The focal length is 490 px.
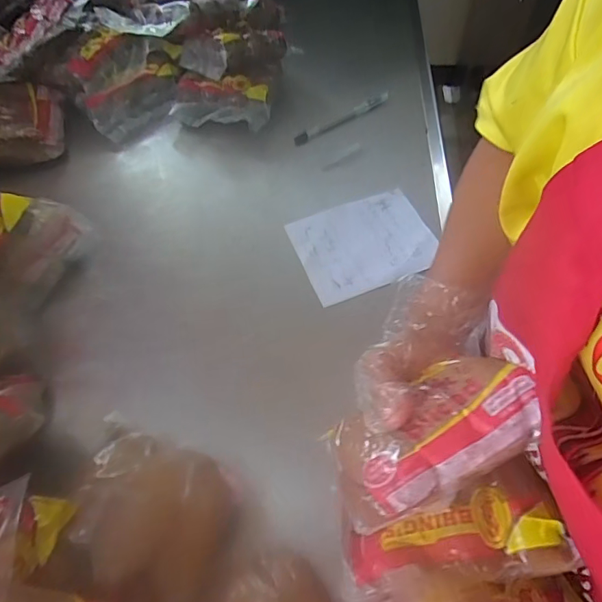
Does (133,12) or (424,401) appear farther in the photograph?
(133,12)

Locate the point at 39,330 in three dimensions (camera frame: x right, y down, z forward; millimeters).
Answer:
(-218, 23, 440)

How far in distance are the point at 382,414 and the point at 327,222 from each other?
261 millimetres

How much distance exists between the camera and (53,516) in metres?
0.326

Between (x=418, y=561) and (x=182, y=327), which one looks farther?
(x=182, y=327)

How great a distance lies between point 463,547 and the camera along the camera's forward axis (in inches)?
10.74

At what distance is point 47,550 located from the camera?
32.0 centimetres

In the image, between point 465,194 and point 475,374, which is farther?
point 465,194

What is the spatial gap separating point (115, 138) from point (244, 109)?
155 mm

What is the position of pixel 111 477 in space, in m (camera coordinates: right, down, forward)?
(-0.124, 0.115, 0.351)

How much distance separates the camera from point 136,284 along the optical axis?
1.614 ft

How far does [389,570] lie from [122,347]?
0.293 meters

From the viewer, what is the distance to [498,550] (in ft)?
0.874

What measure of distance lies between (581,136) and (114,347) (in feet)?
1.305

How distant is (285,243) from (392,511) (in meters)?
0.302

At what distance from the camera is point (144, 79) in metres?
0.601

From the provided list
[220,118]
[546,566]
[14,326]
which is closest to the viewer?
[546,566]

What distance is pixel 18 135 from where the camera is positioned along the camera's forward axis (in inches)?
22.15

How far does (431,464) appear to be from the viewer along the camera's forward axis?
10.82 inches

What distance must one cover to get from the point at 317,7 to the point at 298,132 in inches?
20.94

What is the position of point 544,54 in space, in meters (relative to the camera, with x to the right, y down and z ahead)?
(0.148, -0.150, 0.278)

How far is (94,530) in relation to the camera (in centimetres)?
32.9

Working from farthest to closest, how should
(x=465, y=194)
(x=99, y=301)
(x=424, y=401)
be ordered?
(x=99, y=301), (x=465, y=194), (x=424, y=401)
